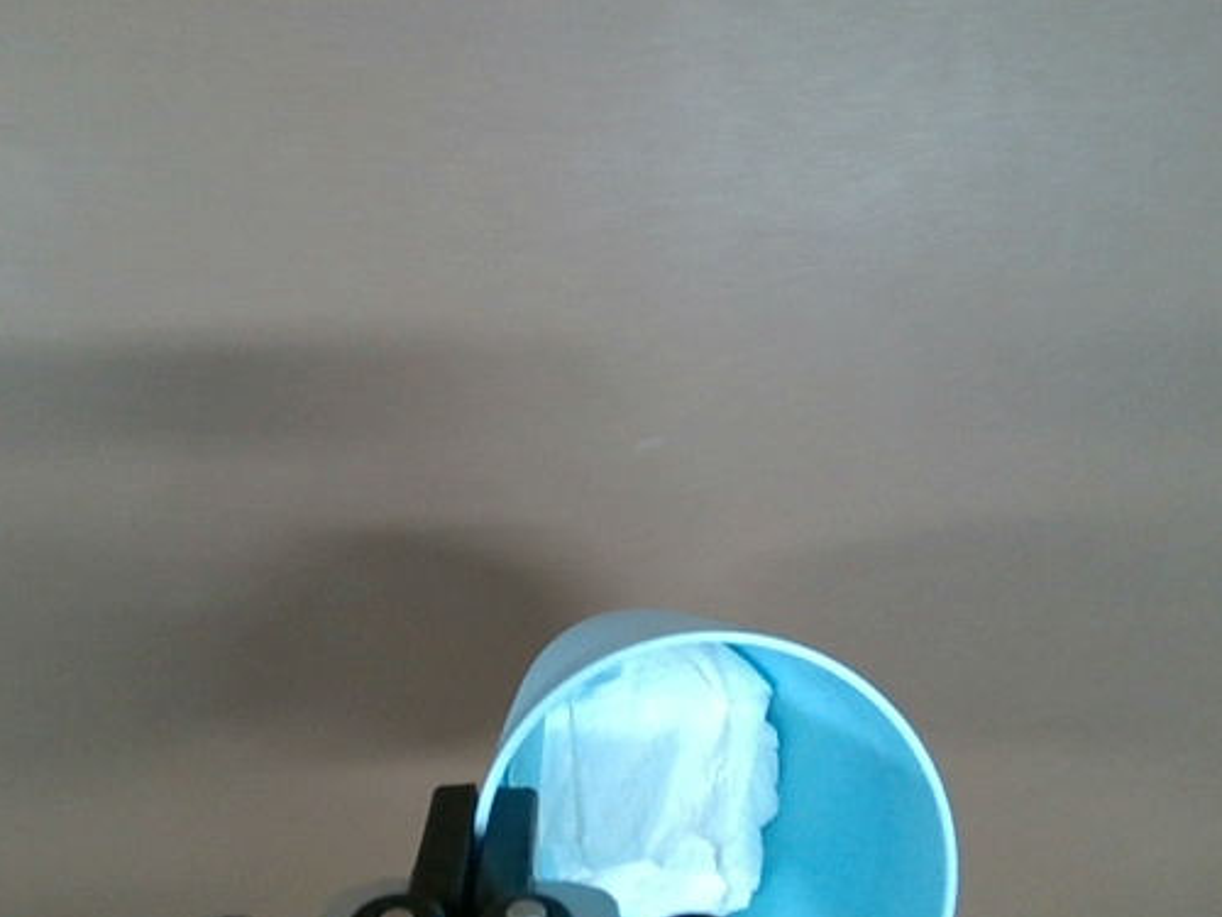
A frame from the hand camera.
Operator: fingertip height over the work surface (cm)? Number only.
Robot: 13.4
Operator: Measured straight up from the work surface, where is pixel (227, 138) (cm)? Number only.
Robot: 0.0
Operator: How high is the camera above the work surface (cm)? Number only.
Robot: 27.8
